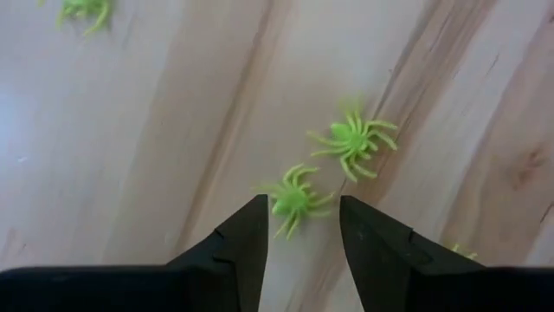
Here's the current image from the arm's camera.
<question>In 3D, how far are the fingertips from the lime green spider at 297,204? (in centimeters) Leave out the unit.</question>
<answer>0.9</answer>
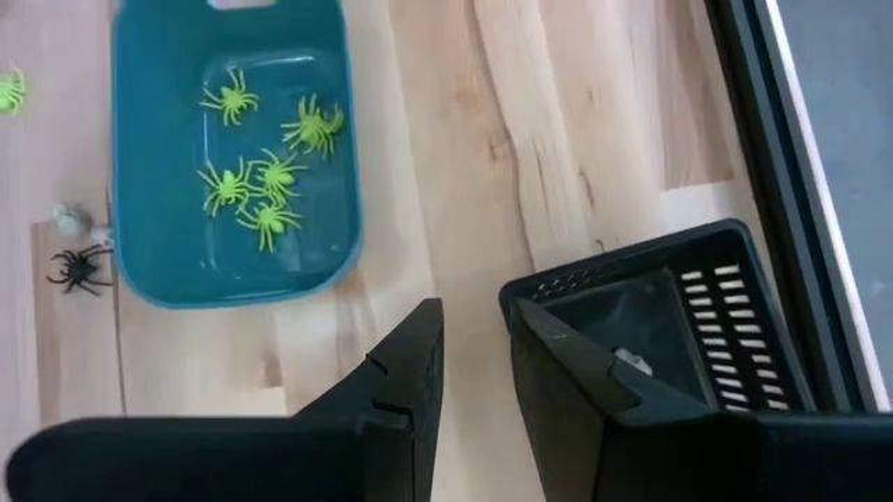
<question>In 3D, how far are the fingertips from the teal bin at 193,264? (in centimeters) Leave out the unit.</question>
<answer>18.2</answer>
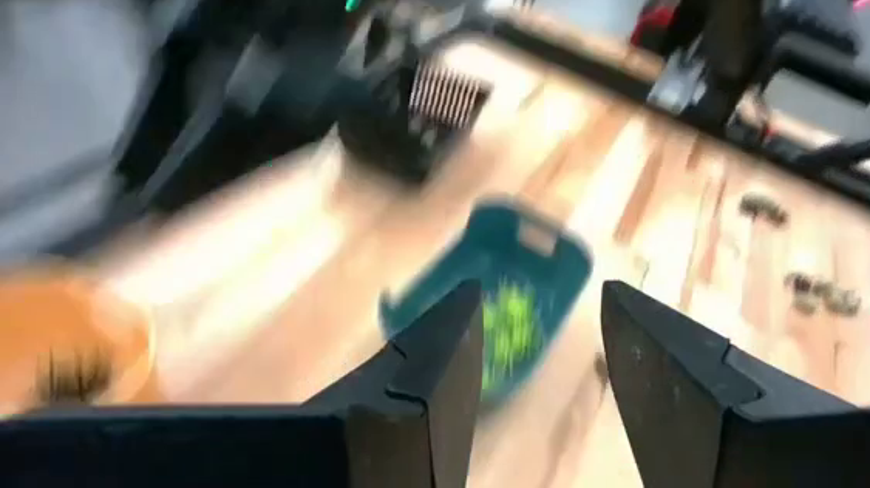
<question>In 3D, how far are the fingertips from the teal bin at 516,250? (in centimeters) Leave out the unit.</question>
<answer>30.1</answer>
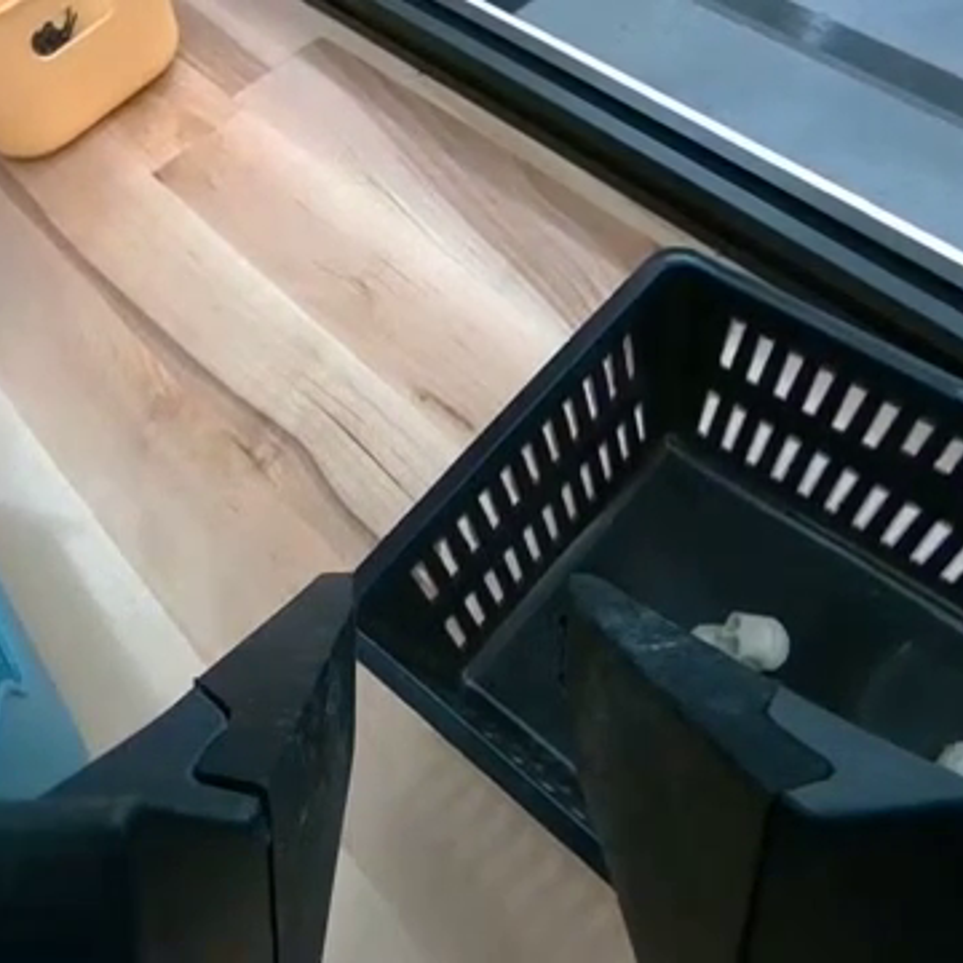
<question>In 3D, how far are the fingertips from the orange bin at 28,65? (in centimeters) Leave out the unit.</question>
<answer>27.7</answer>
